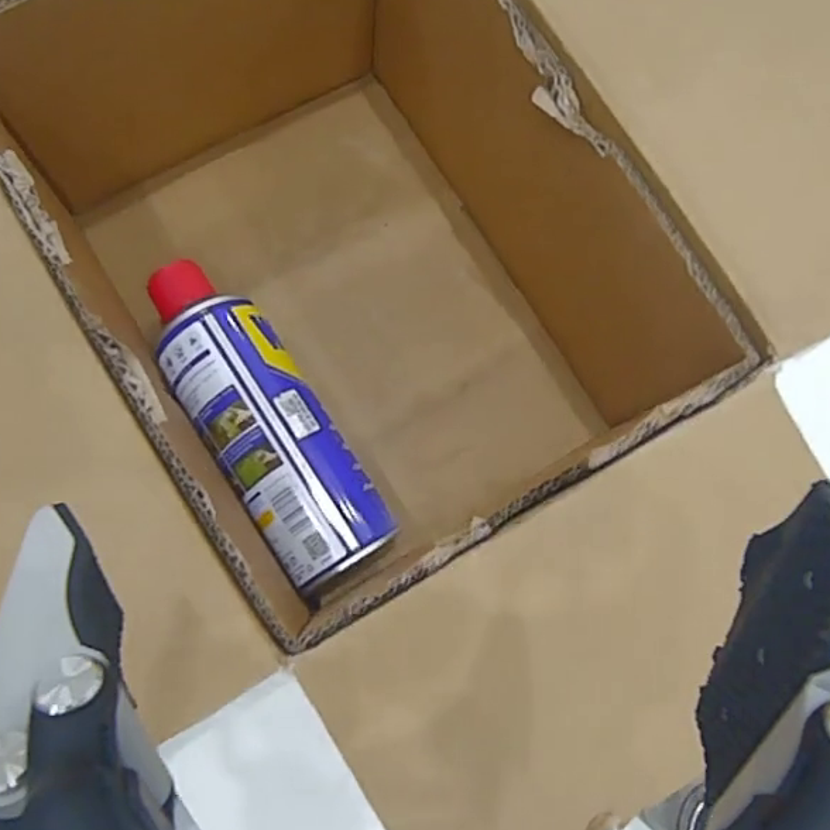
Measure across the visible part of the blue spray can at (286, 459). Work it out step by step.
Actual span ≈ 19.5 cm
Edges: (163, 267), (354, 566)
Apparent span = √((354 − 163)² + (566 − 267)²) = 355 px
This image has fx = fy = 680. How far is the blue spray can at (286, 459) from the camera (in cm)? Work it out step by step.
Depth = focal length × actual span ÷ apparent span = 680 × 19.5 ÷ 355 = 37.4 cm
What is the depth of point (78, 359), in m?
0.248
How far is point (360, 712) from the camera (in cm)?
25.0
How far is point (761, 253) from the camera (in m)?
0.275
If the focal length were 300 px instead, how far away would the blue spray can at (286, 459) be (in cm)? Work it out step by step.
Depth = focal length × actual span ÷ apparent span = 300 × 19.5 ÷ 355 = 16.5 cm
